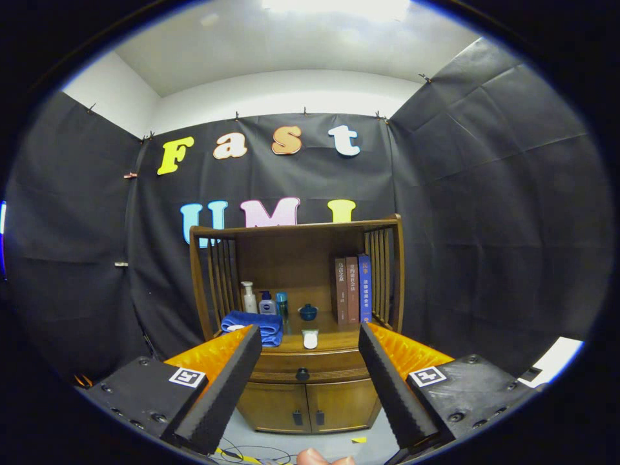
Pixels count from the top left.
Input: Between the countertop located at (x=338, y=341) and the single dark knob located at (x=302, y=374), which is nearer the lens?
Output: single dark knob
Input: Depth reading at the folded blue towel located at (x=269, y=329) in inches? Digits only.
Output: 21.0
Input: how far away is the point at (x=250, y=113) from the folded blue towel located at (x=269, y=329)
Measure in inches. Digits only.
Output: 65.3
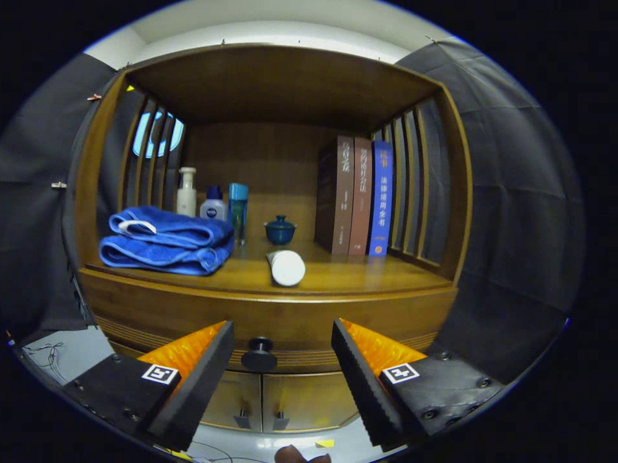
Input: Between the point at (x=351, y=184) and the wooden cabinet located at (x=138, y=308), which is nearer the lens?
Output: wooden cabinet located at (x=138, y=308)
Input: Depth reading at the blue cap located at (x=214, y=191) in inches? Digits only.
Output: 16.1
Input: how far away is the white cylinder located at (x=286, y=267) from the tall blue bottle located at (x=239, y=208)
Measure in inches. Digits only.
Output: 9.0
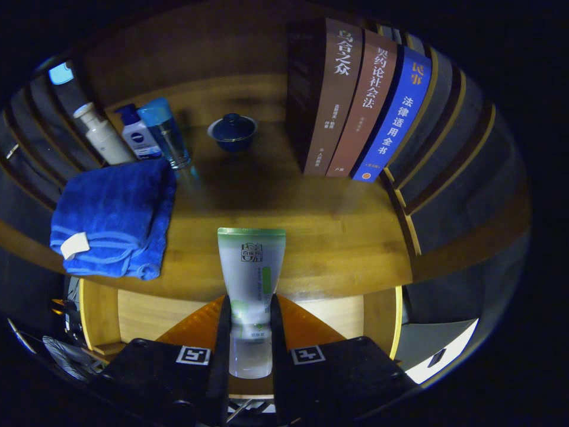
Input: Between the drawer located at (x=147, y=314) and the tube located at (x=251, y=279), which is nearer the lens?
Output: tube
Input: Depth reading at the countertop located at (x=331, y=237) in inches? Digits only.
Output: 9.3
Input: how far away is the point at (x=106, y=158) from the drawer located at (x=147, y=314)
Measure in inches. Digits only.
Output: 13.1
